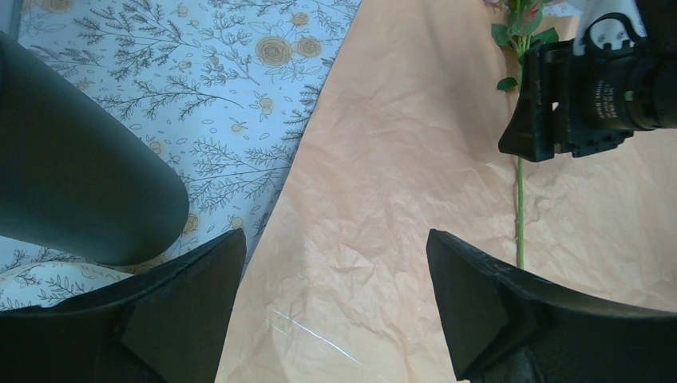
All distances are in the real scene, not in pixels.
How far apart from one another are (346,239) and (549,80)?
0.751 feet

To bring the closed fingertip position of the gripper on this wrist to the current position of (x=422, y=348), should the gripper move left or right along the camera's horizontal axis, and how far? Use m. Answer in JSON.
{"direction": "right", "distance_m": 0.081}

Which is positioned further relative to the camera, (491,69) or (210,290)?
(491,69)

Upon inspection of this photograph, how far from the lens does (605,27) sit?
0.901 feet

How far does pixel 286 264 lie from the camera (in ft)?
0.982

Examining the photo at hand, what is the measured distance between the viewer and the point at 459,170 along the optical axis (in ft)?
1.255

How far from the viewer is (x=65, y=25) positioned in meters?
0.344

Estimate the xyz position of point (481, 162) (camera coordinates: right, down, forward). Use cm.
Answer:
(16.2, -3.8, 39.1)

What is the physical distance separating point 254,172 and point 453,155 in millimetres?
219

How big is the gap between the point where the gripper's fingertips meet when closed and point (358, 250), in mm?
182

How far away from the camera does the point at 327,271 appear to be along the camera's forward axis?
1.020 ft

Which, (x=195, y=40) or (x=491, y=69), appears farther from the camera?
(x=491, y=69)

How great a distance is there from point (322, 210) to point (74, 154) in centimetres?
20.1

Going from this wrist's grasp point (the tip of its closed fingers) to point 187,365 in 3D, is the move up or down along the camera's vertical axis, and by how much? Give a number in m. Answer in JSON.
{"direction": "down", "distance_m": 0.029}

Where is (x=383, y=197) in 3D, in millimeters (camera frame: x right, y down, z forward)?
(44, 2, 353)

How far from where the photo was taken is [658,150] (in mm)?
439

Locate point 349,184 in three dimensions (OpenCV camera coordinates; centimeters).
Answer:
(0.9, -1.1, 34.7)

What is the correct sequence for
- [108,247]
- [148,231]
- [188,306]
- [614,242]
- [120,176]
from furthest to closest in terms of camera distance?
[614,242] > [148,231] > [108,247] > [120,176] > [188,306]

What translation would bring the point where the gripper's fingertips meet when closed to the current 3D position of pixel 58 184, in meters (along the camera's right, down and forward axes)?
(-0.125, -0.023, 0.004)

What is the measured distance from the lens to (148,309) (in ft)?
0.248

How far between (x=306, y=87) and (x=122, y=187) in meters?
0.230

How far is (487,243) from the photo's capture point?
1.204 feet

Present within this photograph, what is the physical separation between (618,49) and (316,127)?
26.8 cm

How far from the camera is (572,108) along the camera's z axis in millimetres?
287

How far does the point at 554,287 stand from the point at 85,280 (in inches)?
13.28

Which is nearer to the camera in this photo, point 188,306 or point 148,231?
point 188,306

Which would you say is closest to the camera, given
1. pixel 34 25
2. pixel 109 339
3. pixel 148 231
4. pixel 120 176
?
pixel 109 339
